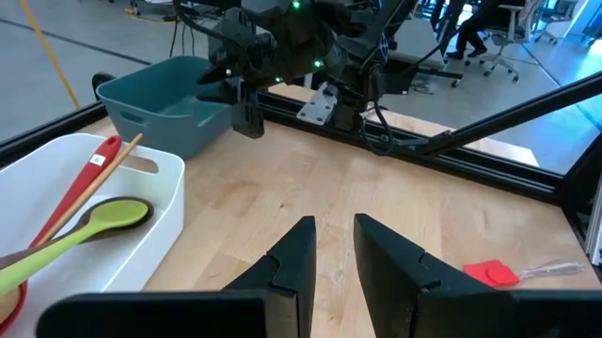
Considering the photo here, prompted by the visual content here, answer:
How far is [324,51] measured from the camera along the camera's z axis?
1.157 ft

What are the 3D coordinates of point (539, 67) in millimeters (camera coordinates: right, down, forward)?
(3216, -1444, 4108)

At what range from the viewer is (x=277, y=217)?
36.9cm

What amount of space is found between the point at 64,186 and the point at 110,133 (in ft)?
0.57

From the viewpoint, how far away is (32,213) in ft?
0.93

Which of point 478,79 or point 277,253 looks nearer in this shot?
point 277,253

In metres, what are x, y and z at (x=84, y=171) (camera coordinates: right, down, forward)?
(-0.204, -0.001, 0.281)

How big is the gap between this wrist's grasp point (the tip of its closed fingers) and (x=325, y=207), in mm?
285

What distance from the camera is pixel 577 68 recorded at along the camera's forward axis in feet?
11.92

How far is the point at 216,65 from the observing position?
0.35m

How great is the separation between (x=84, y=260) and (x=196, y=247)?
0.10m

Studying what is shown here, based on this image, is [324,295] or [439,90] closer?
[324,295]

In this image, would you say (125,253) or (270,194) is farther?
(270,194)

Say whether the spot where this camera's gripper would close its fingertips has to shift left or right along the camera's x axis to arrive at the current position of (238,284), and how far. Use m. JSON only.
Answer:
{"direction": "left", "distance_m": 0.023}

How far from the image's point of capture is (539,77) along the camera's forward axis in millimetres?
3908

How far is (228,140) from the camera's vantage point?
0.48m

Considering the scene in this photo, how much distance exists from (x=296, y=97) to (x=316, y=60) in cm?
27.6

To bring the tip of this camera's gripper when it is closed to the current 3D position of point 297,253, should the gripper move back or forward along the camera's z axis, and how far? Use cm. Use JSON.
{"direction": "back", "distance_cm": 3.5}

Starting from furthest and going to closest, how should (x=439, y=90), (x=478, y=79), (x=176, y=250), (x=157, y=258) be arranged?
(x=478, y=79) > (x=439, y=90) > (x=176, y=250) > (x=157, y=258)

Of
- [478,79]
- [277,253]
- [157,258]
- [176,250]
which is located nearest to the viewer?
[277,253]

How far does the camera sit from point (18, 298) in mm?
228

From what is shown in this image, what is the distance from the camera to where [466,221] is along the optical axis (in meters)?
0.41

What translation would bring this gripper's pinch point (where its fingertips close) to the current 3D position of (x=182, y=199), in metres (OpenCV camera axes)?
(-0.132, 0.008, 0.199)

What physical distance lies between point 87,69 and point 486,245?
3199 millimetres

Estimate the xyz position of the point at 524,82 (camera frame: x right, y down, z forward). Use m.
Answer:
(2.717, -1.118, 3.709)

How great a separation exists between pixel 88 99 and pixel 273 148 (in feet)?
7.69

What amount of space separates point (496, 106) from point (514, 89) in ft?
2.42
